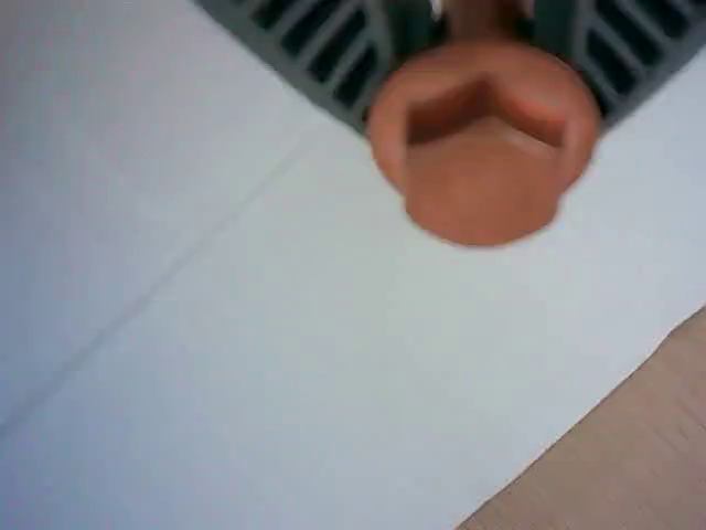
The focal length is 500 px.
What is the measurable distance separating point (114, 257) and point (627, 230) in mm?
301

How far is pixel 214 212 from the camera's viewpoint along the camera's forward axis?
0.293m

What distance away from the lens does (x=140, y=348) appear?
279mm

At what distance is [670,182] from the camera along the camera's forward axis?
0.305 m

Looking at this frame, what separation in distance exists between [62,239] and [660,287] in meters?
0.349

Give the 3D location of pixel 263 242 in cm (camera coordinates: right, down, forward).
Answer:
(-4.5, -0.9, 29.2)

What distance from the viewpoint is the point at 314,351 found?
0.932 feet

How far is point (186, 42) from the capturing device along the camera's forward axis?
1.008 ft

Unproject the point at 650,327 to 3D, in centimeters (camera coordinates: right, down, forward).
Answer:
(18.1, 4.0, 29.5)

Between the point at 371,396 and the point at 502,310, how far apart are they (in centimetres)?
9.1

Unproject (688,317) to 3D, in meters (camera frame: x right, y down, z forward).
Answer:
(0.206, 0.035, 0.297)

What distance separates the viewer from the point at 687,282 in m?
0.299

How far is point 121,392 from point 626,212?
0.309 metres

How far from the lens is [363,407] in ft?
0.921

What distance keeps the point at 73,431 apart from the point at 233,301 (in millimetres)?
108

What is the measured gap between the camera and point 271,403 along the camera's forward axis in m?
0.279

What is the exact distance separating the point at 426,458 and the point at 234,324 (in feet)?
0.428

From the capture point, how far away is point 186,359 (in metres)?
0.280
